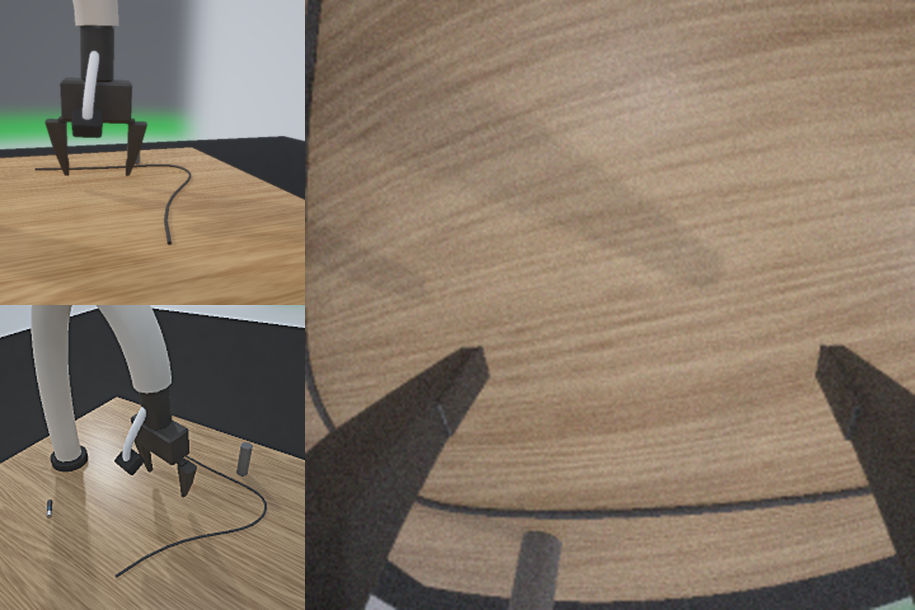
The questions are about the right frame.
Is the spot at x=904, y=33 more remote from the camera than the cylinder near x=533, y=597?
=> No
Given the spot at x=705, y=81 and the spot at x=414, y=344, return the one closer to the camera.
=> The spot at x=705, y=81
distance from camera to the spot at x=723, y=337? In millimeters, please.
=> 136 millimetres
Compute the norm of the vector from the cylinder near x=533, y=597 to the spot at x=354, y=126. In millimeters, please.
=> 229 millimetres
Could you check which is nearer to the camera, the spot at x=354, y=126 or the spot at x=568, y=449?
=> The spot at x=354, y=126
